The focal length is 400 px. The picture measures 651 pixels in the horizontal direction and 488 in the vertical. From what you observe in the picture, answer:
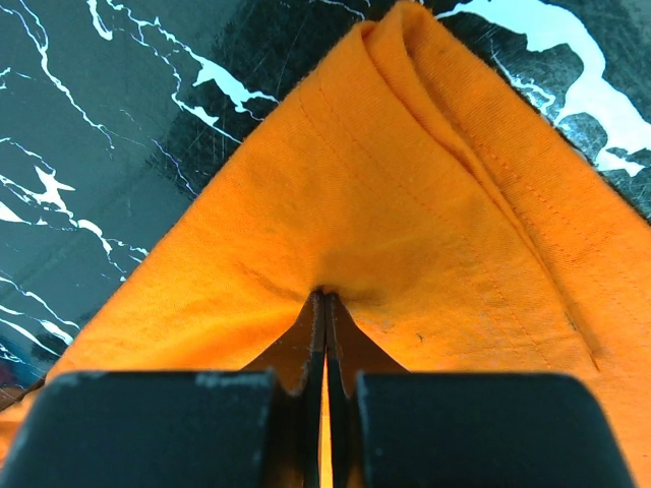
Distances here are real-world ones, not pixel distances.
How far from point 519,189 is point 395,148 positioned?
3.5cm

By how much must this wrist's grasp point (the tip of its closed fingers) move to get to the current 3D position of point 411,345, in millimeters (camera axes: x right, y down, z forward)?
(33, 17, 1)

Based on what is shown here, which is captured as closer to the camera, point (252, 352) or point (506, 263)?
point (506, 263)

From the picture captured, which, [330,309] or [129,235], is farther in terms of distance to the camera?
[129,235]

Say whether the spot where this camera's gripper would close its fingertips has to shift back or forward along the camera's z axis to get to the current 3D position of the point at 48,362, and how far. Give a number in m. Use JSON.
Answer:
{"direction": "forward", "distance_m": 0.104}

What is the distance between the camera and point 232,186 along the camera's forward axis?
121 mm

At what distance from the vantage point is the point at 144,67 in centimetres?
10.8

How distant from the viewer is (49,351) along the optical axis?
24.1cm

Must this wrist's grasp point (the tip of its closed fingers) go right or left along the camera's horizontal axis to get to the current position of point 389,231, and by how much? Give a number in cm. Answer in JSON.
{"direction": "right", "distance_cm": 1.9}

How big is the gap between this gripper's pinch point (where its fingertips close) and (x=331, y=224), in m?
0.039

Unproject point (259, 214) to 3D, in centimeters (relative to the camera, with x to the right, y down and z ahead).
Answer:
(-2.2, -1.1, 12.5)

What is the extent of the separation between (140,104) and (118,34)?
0.061 ft

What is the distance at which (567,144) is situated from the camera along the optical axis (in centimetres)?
9.6

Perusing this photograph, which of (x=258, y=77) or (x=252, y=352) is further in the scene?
(x=252, y=352)

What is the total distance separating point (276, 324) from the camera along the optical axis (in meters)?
0.157

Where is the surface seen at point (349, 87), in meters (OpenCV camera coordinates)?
(0.005, -0.039, 0.098)

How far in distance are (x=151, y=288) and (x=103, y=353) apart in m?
0.063

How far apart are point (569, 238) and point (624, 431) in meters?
0.099

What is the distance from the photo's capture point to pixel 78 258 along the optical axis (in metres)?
0.172

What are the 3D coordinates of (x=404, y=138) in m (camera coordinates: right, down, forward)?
(0.019, -0.028, 0.102)

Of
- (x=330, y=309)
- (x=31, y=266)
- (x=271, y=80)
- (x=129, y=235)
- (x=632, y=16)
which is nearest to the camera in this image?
(x=632, y=16)

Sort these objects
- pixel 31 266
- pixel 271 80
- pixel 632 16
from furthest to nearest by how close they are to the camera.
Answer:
pixel 31 266 > pixel 271 80 > pixel 632 16

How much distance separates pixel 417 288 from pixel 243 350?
8.2 cm

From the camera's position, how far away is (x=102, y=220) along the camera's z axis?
0.500 feet

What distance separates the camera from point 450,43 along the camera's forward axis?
8.8 centimetres

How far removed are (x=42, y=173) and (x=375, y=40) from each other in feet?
0.421

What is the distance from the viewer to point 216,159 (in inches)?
4.81
